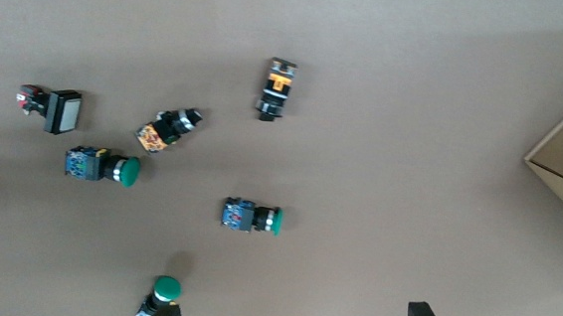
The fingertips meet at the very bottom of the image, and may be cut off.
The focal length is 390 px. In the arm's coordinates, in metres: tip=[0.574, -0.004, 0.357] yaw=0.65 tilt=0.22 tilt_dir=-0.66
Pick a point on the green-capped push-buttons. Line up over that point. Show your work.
Green-capped push-buttons: pixel (250, 218)
Spot straight below the gripper: (294, 128)
Error right in the image ≈ -0.061 m
Error up in the image ≈ -0.113 m
Image right, in the arm's axes = (cos(yaw), sin(yaw)) = (cos(0.65), sin(0.65)) = (0.796, 0.605)
Image up, in the arm's axes = (-sin(yaw), cos(yaw)) = (-0.605, 0.796)
Move = error right × image right + error up × image up = -0.061 × (0.796, 0.605) + (-0.113) × (-0.605, 0.796) = (0.020, -0.127) m
New position = tip + move = (0.574, -0.004) + (0.020, -0.127) = (0.594, -0.131) m
Distance to move = √(0.020² + (-0.127)²) = 0.129 m
Lined up already (within 0.02 m)? 0.129 ≥ 0.02, so no
